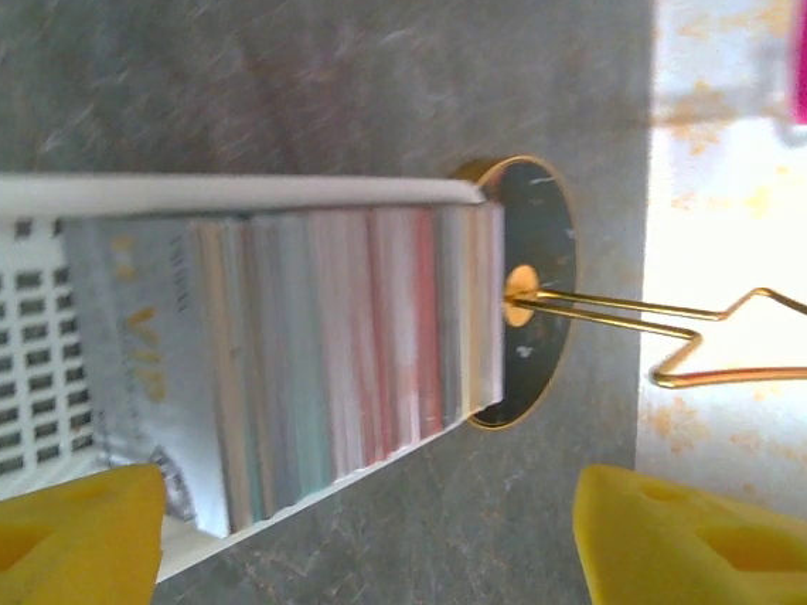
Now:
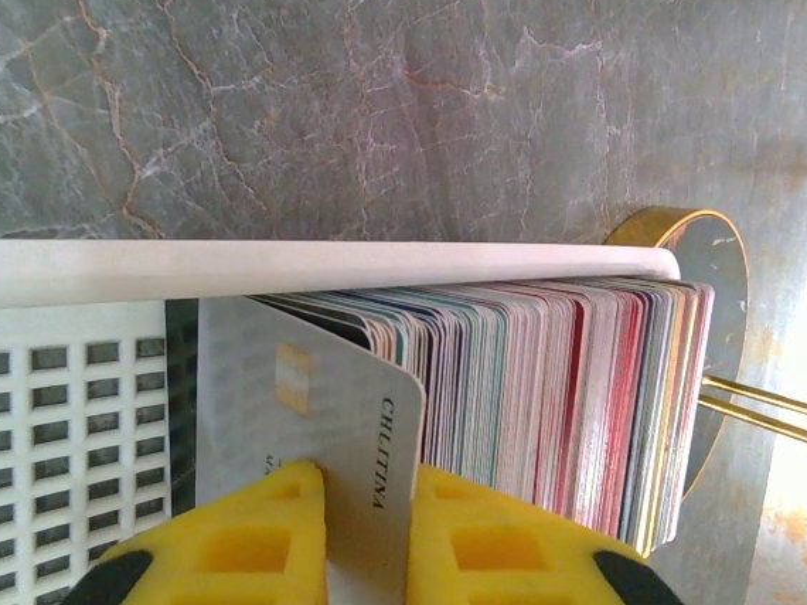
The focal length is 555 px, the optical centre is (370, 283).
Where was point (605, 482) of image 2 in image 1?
[420, 346]
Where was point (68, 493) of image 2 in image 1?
[14, 384]
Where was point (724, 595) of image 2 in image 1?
hidden
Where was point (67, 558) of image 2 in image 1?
[18, 434]
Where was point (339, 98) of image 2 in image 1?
[191, 86]
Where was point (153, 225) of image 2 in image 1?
hidden
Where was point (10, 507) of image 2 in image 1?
out of view
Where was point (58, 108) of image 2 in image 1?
out of view
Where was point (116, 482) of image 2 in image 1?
[50, 377]
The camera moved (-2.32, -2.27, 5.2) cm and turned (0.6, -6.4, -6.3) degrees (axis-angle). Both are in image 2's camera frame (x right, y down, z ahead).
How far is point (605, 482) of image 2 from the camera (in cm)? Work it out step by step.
Match in image 1: (420, 346)
Lens distortion: small
With the camera's turn undone = (420, 346) rotated by (-0.6, 6.4, 6.3) degrees = (476, 362)
Disparity in x = 476 − 605 = -129 px
Pixels from centre = 476 − 370 = 106 px
Depth = (focal length × move right − pixels from centre × move ahead) / disparity = (555 × (-2.32) − 106 × 5.2) / (-129) = (-1287.6 − 551.2) / (-129) = -1838.8 / (-129) = 14.3 cm
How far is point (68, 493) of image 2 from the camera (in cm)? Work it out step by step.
Match in image 1: (14, 384)
Lens distortion: small
With the camera's turn undone = (14, 384) rotated by (-0.6, 6.4, 6.3) degrees = (87, 349)
Disparity in y = 349 − 493 = -144 px
Pixels from centre = 349 − 283 = 66 px
Depth = (focal length × move down − pixels from centre × move ahead) / disparity = (555 × (-2.27) − 66 × 5.2) / (-144) = (-1259.85 − 343.2) / (-144) = -1603.05 / (-144) = 11.1 cm
